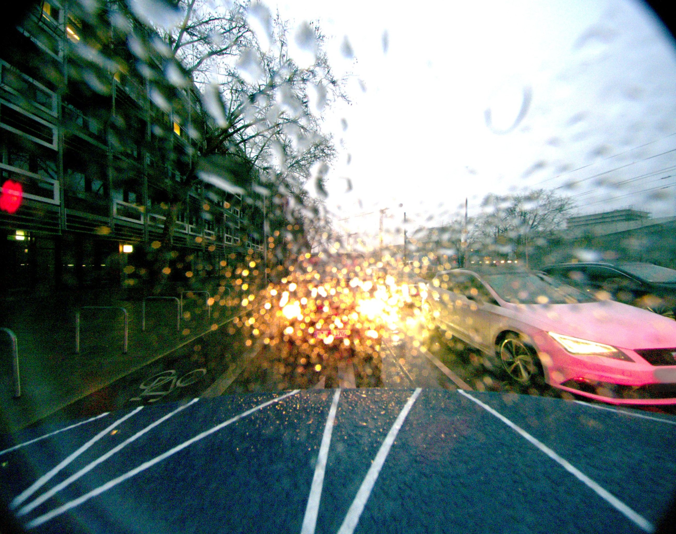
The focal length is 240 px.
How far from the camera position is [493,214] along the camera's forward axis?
5594 centimetres

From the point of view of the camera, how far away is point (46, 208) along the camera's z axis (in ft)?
34.5

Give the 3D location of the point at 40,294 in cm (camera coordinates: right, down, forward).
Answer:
(-1583, 132, 1258)

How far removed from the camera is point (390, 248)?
4300 cm

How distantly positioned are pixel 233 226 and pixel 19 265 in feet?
57.3

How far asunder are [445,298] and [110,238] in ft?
63.2

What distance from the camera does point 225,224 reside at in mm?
32027

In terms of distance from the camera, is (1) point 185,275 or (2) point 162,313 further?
(1) point 185,275

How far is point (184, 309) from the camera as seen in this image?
9.62 metres

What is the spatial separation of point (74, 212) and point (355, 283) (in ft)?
54.4

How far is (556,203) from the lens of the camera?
58.3 metres

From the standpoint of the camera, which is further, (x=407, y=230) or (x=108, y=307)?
(x=407, y=230)

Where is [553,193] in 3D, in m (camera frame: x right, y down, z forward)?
(54.72, -19.39, 60.80)

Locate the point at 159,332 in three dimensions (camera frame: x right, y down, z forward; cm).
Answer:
(-479, 167, 632)

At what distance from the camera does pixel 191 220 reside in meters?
23.5

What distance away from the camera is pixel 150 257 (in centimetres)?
2216

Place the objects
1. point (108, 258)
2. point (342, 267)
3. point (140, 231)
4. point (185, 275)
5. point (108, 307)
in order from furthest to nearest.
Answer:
point (185, 275), point (108, 258), point (140, 231), point (108, 307), point (342, 267)

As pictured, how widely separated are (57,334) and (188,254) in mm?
19132

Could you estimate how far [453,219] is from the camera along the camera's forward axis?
6997 centimetres

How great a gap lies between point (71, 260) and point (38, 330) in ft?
46.3

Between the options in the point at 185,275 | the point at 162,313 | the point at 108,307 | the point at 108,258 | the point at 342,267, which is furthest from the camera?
the point at 185,275

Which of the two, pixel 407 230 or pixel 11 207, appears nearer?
pixel 11 207

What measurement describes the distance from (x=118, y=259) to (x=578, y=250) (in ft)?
201
